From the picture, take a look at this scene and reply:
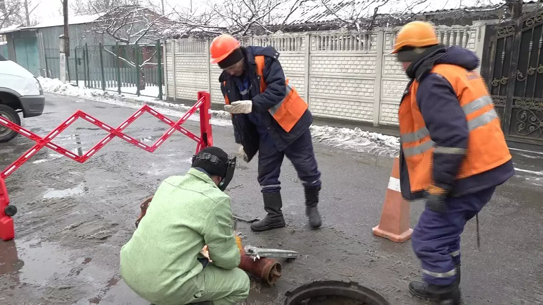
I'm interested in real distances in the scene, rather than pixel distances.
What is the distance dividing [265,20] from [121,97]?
22.2 feet

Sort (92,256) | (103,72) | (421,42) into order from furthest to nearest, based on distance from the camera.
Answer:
(103,72) > (92,256) > (421,42)

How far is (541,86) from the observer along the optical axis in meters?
7.16

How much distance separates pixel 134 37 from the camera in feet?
71.7

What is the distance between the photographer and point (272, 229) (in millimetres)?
4070

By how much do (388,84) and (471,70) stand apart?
6.89m

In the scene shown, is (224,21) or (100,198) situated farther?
(224,21)

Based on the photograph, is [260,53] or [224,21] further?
[224,21]

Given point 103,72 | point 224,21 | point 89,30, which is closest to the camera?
point 224,21

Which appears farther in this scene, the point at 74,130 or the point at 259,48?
the point at 74,130

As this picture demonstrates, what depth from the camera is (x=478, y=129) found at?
7.66 ft

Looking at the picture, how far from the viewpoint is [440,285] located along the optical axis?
2656 mm

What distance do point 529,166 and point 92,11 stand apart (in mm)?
30306

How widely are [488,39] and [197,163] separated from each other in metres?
7.14

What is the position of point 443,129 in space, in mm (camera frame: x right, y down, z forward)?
(943, -129, 2295)

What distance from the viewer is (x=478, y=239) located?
301cm

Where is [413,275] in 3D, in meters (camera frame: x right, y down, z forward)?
(1.09, 0.94, 3.19)

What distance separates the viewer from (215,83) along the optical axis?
13.0m

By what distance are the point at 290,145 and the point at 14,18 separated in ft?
164

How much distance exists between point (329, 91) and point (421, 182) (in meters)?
7.83

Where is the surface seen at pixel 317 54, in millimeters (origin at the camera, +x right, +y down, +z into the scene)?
(1124, -2391, 10227)

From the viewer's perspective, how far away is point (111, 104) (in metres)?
14.6

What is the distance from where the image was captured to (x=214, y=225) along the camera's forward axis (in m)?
2.23
